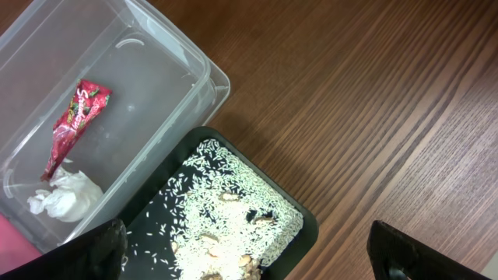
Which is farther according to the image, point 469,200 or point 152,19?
point 469,200

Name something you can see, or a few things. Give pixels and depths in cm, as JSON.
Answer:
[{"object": "white napkin", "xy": [67, 194], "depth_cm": 28.9}, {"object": "rice", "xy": [225, 203], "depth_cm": 31.7}, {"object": "red wrapper", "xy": [74, 123], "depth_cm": 31.7}]

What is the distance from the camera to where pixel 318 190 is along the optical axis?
1.035 ft

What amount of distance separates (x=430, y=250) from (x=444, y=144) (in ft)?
1.034

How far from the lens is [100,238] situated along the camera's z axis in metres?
0.079

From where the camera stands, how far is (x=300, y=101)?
0.325 m

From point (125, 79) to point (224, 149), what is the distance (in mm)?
162

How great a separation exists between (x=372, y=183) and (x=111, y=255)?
306 millimetres

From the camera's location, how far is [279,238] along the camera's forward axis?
1.014 ft

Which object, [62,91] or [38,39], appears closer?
[38,39]

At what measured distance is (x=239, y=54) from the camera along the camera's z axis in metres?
0.333

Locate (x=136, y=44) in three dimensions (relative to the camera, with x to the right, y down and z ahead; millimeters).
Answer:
(-148, -127, 338)

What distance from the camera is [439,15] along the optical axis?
328 millimetres

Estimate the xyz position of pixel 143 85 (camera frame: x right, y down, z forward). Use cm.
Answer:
(-13.7, -7.1, 33.4)

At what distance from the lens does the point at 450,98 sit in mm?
318

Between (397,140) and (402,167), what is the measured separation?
0.035 m

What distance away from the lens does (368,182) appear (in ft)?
1.029

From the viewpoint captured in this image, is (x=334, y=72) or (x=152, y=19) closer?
(x=152, y=19)
